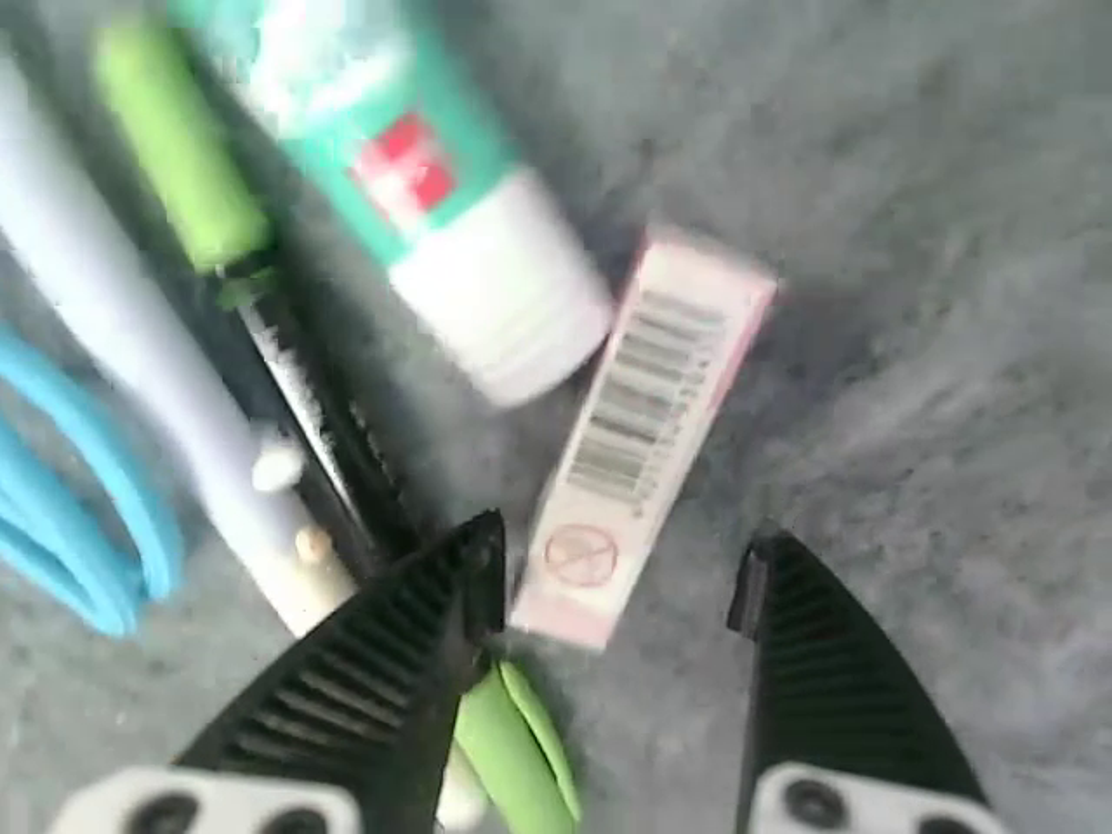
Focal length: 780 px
For my lab report, what is the width of the small pink-white eraser? Tell me briefly. Answer: The small pink-white eraser is roughly 1.6 centimeters across.
Based on this photo, what's the distance between the glue stick at pixel (x=409, y=165) and the small pink-white eraser at pixel (x=648, y=424)? Use a full sentence. Answer: The 3D distance between the glue stick and the small pink-white eraser comes to 4.2 centimeters.
How much does the small pink-white eraser measure along its longest side? Use a full sentence. Answer: In real life, the small pink-white eraser is about 6.1 centimeters long.
